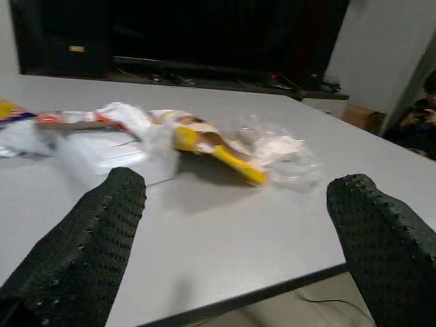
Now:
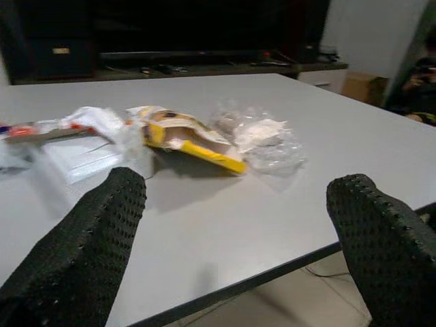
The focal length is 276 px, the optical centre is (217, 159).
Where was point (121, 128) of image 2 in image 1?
[150, 127]
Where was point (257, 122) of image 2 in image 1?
[276, 137]
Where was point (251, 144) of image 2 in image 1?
[271, 157]
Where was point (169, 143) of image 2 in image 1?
[200, 146]
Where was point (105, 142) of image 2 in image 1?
[132, 139]
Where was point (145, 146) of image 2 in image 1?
[171, 147]
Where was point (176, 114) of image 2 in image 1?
[202, 120]
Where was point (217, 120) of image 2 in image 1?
[237, 131]
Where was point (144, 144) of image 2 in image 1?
[171, 145]
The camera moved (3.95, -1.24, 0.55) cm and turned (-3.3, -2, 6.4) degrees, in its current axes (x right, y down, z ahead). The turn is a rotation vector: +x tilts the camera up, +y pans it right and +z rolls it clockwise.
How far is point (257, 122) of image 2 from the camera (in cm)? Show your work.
In image 1: (276, 137)
Lens distortion: small
Corrected for the turn = (276, 137) rotated by (3.3, 2, -6.4) degrees = (283, 114)
Shift in x = 283 − 257 = 26 px
Pixels from centre = 283 − 217 = 66 px
Depth = (focal length × move right − pixels from centre × move ahead) / shift = (276 × 3.95 − 66 × 0.55) / 26 = (1090.2 − 36.3) / 26 = 1053.9 / 26 = 40.5 cm
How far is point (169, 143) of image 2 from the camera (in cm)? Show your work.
In image 1: (200, 146)
Lens distortion: small
Corrected for the turn = (200, 146) rotated by (3.3, 2, -6.4) degrees = (207, 132)
Shift in x = 207 − 169 = 38 px
Pixels from centre = 207 − 217 = -10 px
Depth = (focal length × move right − pixels from centre × move ahead) / shift = (276 × 3.95 − (-10) × 0.55) / 38 = (1090.2 − (-5.5)) / 38 = 1095.7 / 38 = 28.8 cm
